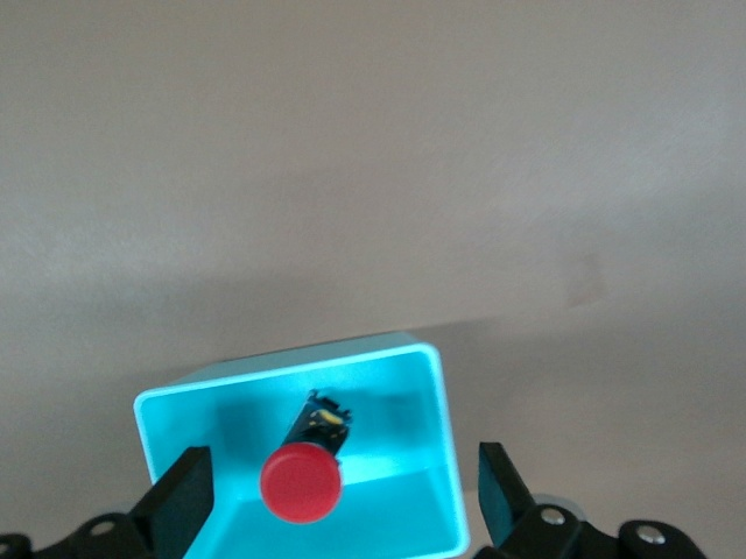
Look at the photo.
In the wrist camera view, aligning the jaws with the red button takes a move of 2 cm to the left and 3 cm down.
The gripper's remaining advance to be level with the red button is 3 cm.
